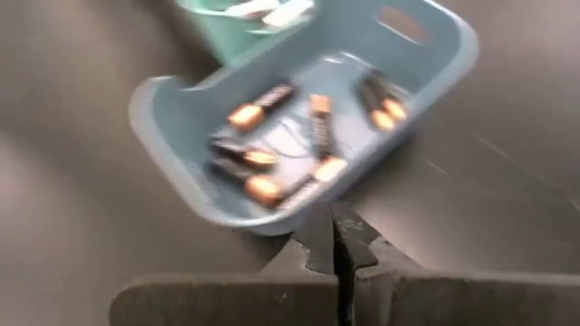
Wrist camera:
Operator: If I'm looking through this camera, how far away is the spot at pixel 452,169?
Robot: 0.171 meters
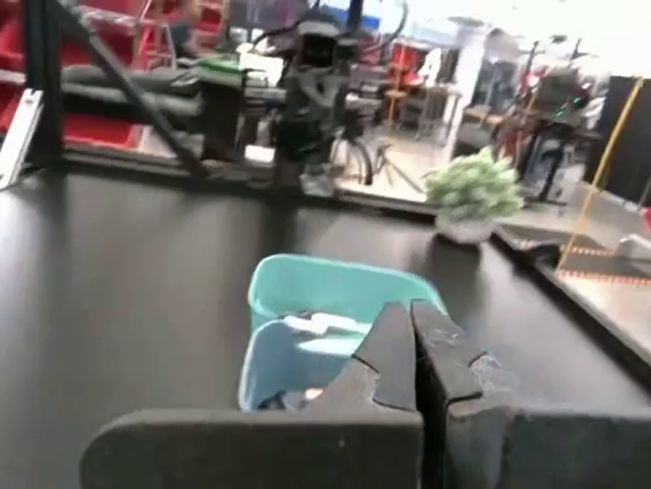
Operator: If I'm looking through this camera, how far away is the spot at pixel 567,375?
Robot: 0.401 meters
